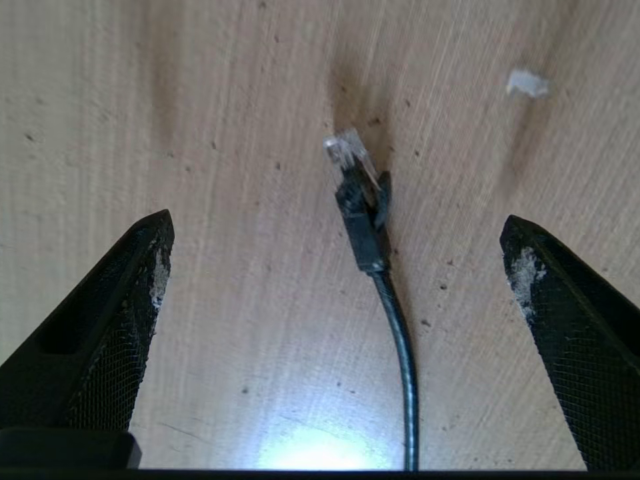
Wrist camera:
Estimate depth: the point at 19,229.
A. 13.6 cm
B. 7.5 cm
A.
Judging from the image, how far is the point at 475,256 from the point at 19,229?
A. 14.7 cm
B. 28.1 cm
A.
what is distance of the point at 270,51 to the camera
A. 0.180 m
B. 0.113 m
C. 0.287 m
B.
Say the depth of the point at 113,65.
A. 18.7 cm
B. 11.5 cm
B.
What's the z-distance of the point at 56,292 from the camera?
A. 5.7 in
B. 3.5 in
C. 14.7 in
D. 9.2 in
A.
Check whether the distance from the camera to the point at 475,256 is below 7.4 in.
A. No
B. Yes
B.
